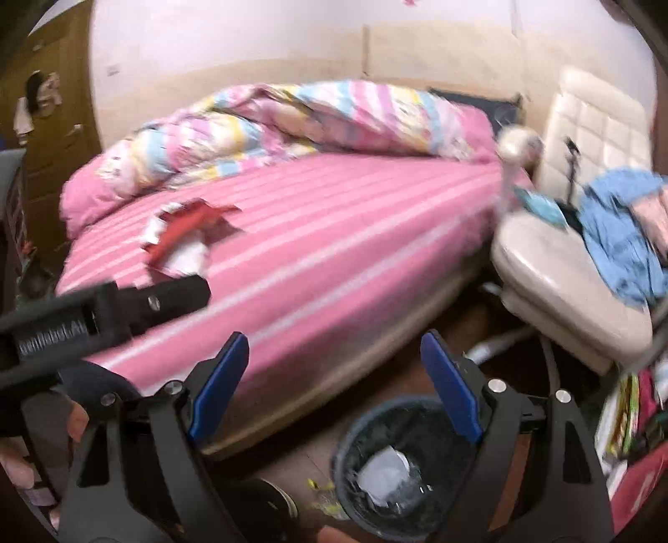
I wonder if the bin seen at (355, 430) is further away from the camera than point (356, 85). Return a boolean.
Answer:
False
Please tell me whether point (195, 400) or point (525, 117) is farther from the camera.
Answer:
point (525, 117)
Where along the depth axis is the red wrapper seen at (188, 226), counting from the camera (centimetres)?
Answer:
36.8
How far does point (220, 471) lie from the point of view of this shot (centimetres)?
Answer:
49.3
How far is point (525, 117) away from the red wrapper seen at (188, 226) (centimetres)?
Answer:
154.6
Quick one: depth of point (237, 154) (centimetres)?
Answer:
74.6
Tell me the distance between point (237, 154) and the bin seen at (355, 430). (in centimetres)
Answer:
82.7
